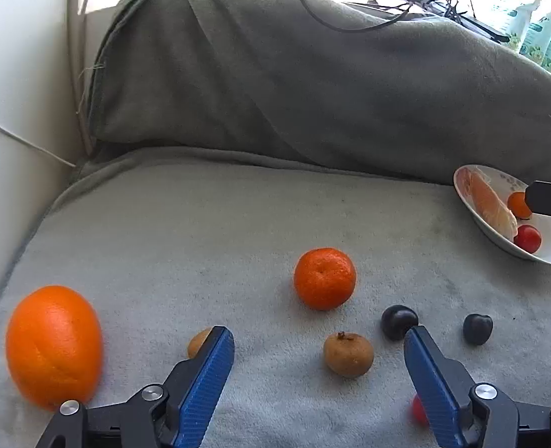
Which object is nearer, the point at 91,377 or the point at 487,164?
the point at 91,377

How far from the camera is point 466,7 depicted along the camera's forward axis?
288mm

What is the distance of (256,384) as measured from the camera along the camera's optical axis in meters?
0.156

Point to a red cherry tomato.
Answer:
[418,409]

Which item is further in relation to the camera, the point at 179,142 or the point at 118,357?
the point at 179,142

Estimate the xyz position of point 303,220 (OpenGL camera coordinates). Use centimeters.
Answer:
(2.4, 0.3, -26.7)

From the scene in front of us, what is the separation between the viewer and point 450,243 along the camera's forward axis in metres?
0.256

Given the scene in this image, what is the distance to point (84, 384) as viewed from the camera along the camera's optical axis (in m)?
0.123

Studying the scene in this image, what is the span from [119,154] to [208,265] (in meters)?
0.205

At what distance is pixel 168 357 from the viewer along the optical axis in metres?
0.164

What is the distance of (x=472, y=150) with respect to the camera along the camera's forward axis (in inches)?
12.40

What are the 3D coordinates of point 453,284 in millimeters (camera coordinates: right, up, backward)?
(145, -48, -218)

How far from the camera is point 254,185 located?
30.3 cm

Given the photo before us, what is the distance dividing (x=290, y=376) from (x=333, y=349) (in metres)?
0.031

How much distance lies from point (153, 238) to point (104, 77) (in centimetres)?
17.7

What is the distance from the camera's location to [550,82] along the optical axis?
0.234 m

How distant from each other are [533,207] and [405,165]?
0.693ft

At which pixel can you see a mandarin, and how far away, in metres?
(325, 278), 0.184 metres

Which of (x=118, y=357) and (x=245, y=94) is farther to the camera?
(x=245, y=94)
